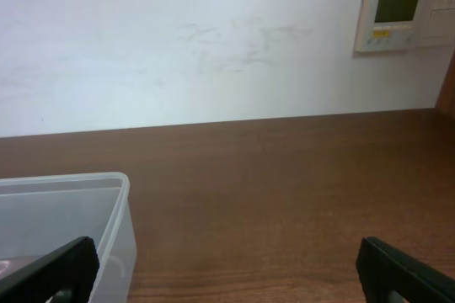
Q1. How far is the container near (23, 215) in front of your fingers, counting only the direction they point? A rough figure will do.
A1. 6 in

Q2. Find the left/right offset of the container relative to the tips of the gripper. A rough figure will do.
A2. left by 8 in

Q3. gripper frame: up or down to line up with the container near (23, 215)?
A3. down

